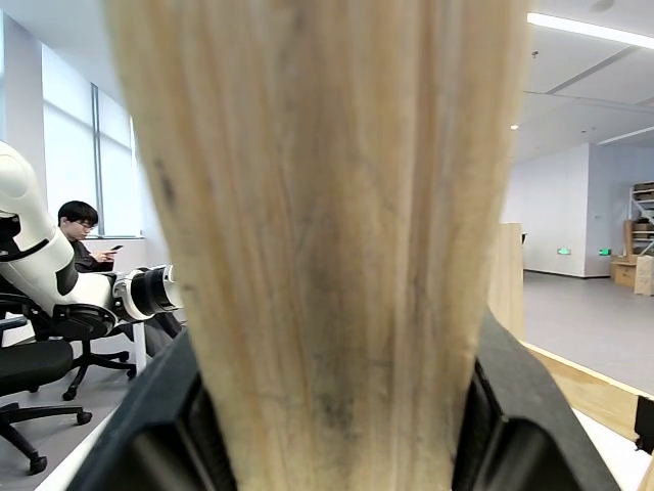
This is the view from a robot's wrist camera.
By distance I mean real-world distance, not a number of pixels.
From pixel (67, 288) to pixel (234, 151) it is 44.0 cm.
Pixel (319, 173) has a depth from the camera of 5.6 cm.
Between pixel (319, 173) and pixel (231, 285), the distance is 2.8 cm.
